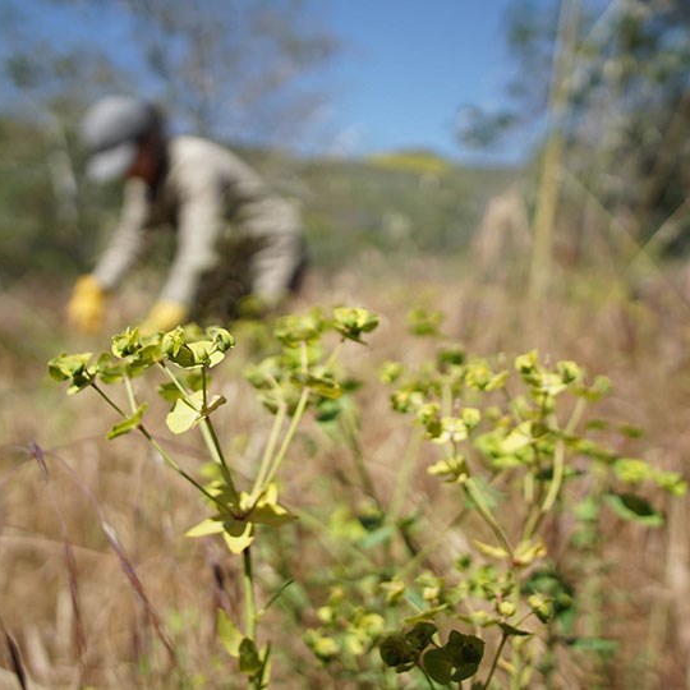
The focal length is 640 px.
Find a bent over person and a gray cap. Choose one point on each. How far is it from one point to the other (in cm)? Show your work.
Bent over person: pixel (187, 208), depth ~ 191.6 cm
Gray cap: pixel (114, 134), depth ~ 184.3 cm
Offset across the image ~ 27.5 cm
Depth offset = 191.6 - 184.3 = 7.3 cm
Distance = sqrt(offset across the image**2 + depth offset**2) = sqrt(27.5**2 + 7.3**2) = 28.5 cm
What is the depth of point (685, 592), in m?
0.773
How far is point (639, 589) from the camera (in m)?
0.793
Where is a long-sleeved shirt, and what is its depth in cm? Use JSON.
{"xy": [197, 216], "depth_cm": 185.7}
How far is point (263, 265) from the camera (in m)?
2.069
